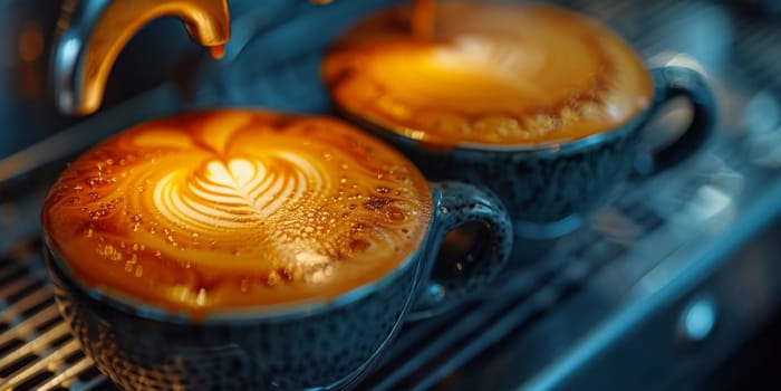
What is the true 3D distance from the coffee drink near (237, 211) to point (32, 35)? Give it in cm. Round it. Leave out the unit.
11

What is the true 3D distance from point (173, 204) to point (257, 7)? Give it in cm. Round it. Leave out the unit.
14

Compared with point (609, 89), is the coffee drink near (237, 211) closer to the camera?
Yes

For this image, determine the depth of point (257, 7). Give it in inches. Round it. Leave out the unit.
17

